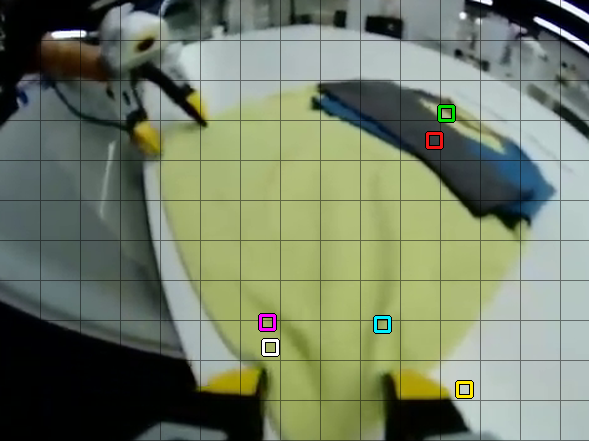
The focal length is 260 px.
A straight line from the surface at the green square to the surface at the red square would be 125 mm long.
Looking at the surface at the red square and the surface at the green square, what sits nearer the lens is the surface at the red square.
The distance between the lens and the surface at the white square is 122 mm.
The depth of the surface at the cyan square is 124 mm.
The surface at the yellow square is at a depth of 95 mm.
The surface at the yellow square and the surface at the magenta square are 115 mm apart.
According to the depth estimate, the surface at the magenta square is 132 mm from the camera.
